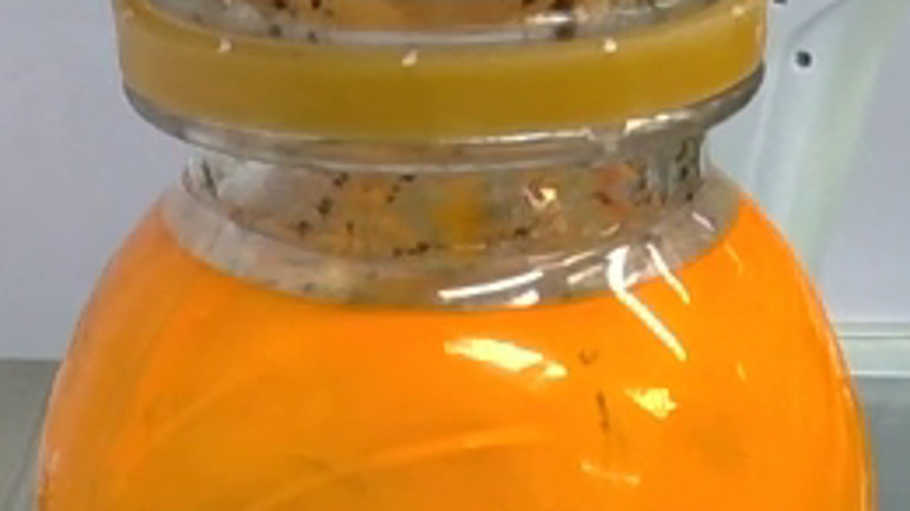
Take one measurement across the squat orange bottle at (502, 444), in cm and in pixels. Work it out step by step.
Real size ~ 5.5 cm
Opposite edges: (47, 444), (862, 444)
Size in the image = 862 - 47 = 815 px
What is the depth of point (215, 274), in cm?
8.4
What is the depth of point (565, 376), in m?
0.079
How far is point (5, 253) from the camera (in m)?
0.838
